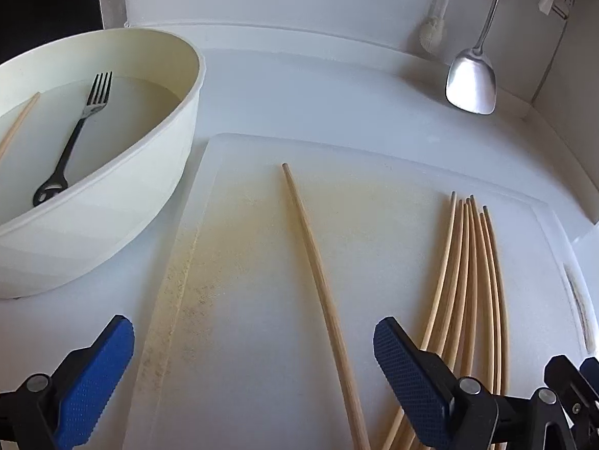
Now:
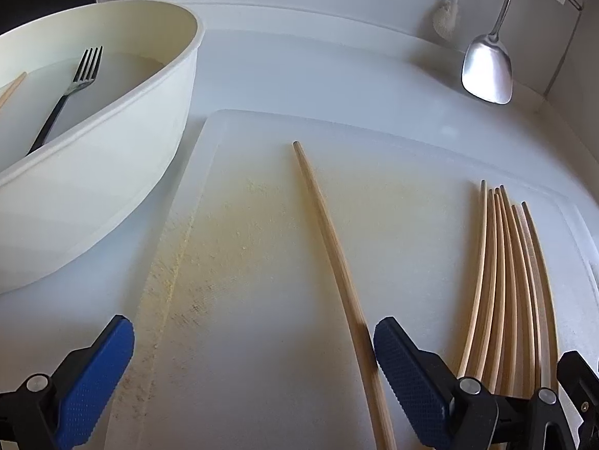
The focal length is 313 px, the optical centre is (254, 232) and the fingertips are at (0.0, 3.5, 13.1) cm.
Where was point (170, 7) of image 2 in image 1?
[174, 39]
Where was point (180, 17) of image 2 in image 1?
[182, 49]
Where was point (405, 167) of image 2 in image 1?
[382, 183]
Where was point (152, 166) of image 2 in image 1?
[165, 187]
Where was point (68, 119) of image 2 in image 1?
[86, 142]
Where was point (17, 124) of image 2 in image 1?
[38, 143]
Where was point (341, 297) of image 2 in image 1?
[320, 299]
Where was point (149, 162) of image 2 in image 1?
[162, 184]
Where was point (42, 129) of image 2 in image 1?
[63, 151]
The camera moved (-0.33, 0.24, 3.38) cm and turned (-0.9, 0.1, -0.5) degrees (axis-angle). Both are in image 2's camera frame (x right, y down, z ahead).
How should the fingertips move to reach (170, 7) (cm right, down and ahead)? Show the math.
In image 1: (174, 39)
Lens distortion: too large to triangulate
Depth: about 18.9 cm
Right of the camera: about -6.4 cm
Down from the camera: about -17.2 cm
From the fingertips = (right, down, depth) - fingertips = (-6.4, -17.2, 18.9) - (0.0, 3.5, 13.1) = (-6.4, -20.7, 5.8) cm
Is that point where the fingertips would close? no
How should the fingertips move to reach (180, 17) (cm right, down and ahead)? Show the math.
In image 1: (182, 49)
Lens distortion: too large to triangulate
Depth: about 18.4 cm
Right of the camera: about -5.4 cm
Down from the camera: about -15.6 cm
From the fingertips = (right, down, depth) - fingertips = (-5.4, -15.6, 18.4) - (0.0, 3.5, 13.1) = (-5.4, -19.1, 5.3) cm
Is that point where the fingertips would close? no
